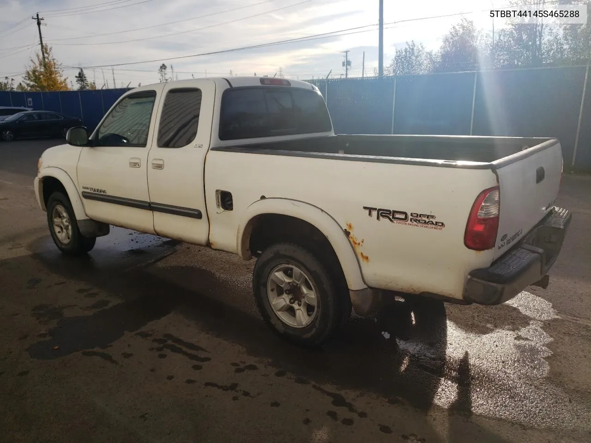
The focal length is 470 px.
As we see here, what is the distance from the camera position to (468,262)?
8.79 ft

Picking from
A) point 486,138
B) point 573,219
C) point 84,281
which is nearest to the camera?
point 486,138

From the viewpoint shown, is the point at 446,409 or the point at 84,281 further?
the point at 84,281

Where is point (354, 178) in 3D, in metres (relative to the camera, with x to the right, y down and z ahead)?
(0.38, -0.28, 2.97)

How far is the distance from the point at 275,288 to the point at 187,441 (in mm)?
1330

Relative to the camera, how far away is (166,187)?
4273mm

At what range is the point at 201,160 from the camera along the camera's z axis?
3930 millimetres

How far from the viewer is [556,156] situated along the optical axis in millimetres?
3799

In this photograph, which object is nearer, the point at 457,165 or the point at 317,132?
the point at 457,165

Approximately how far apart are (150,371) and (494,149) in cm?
341

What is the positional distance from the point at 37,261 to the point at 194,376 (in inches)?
138

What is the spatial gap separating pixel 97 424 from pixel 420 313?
2.75 metres

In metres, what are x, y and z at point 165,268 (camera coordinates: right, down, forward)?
(-1.52, 0.55, 5.44)

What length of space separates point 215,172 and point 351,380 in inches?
76.1

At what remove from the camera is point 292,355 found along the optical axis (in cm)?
350

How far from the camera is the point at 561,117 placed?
11844 millimetres

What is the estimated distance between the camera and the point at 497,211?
103 inches

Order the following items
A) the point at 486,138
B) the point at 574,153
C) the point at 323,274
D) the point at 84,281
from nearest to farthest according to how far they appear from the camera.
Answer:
the point at 323,274 → the point at 486,138 → the point at 84,281 → the point at 574,153

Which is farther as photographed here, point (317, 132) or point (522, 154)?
point (317, 132)

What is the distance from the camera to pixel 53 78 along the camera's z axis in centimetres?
4594

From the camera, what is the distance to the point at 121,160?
473 centimetres

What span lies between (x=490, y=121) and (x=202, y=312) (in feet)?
37.1

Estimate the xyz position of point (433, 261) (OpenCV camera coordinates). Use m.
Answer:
(0.83, 0.24, 2.78)
